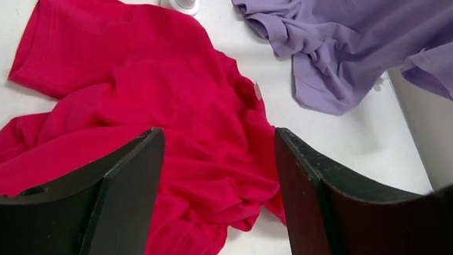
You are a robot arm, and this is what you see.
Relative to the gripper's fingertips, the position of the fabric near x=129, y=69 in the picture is higher.
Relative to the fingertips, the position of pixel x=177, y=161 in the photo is lower.
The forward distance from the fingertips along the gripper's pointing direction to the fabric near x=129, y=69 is 193 millimetres.
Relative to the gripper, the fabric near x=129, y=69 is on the left.
